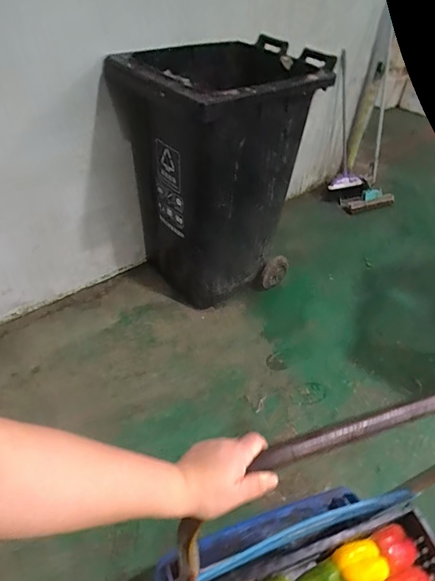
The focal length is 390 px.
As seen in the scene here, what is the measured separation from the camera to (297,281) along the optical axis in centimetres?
213.3

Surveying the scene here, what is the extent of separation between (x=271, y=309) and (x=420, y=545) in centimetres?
120.9

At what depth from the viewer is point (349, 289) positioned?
6.941ft

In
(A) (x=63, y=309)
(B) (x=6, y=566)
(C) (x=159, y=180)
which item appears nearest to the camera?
(B) (x=6, y=566)

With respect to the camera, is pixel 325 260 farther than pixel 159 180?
Yes

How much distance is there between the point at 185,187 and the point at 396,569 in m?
1.344

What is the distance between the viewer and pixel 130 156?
2007 mm

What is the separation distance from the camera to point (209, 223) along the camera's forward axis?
5.533ft

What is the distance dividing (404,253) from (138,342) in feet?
5.503

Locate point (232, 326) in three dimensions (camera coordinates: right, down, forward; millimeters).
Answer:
(71, 172, 1866)

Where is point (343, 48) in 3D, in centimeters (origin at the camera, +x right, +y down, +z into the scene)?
(71.4, -137.2, 221.0)

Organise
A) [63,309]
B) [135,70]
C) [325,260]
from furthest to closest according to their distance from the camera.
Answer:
1. [325,260]
2. [63,309]
3. [135,70]

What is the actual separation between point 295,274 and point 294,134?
2.772 feet

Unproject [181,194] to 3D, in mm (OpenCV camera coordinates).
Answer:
(-149, -398, 1610)

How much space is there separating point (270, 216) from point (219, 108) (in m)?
0.712

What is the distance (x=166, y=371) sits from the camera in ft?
5.495

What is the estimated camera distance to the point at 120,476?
0.368 metres

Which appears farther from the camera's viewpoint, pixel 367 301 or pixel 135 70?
pixel 367 301

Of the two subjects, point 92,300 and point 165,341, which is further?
point 92,300

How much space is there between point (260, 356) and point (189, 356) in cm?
32.6

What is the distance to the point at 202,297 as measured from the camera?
1968 millimetres

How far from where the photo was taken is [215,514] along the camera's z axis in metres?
0.411

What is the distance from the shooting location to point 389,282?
2163 millimetres
